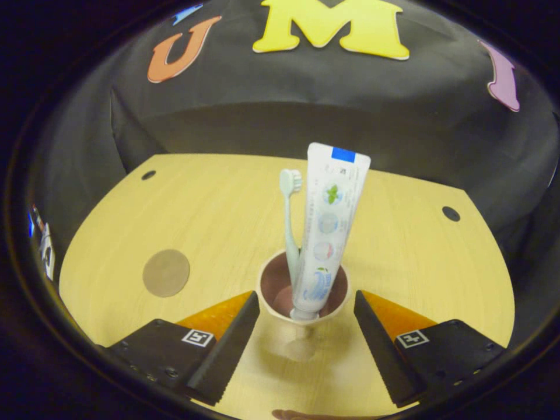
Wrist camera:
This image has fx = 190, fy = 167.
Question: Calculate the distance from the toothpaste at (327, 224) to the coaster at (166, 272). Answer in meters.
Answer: It's about 0.269 m.

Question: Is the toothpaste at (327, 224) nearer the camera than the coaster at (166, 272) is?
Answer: yes

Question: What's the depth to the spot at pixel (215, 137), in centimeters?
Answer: Depth: 49.5 cm.

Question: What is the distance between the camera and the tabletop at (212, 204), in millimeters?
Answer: Somewhere near 364 mm.

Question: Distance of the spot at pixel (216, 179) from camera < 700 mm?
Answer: yes

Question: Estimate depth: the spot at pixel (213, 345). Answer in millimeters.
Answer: About 65 mm.

